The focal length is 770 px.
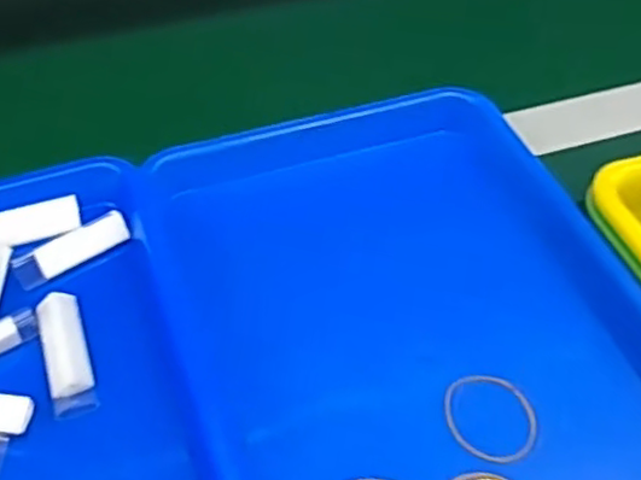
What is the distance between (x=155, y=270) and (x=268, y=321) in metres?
0.07

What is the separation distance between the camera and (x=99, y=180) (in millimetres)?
453

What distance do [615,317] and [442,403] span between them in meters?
0.11

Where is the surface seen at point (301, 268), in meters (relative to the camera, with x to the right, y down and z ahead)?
(-0.012, 0.015, 0.443)

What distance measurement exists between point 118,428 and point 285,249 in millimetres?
132

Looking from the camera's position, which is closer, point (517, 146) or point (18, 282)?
point (18, 282)

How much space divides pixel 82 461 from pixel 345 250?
0.596 ft

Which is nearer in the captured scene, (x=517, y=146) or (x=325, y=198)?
(x=325, y=198)

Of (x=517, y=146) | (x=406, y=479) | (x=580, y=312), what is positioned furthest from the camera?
(x=517, y=146)

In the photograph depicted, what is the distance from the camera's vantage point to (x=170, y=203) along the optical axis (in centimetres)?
44.7

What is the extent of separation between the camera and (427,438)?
0.41 m

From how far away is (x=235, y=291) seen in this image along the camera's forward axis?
430 mm

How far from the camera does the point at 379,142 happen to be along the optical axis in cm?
49.2

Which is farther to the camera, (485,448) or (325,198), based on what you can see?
(325,198)

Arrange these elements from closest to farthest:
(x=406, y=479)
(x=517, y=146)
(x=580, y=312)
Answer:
(x=406, y=479)
(x=580, y=312)
(x=517, y=146)

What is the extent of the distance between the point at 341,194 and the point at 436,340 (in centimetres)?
9.9

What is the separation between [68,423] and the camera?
0.39 m

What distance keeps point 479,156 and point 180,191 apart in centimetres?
19.0

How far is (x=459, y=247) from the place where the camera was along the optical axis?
46.3 centimetres

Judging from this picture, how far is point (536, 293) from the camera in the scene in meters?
0.45

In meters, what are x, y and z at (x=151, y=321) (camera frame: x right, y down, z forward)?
(-0.093, 0.044, 0.419)

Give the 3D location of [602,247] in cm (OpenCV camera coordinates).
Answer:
(15.8, 0.2, 46.4)

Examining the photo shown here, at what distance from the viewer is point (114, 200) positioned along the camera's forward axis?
1.498ft
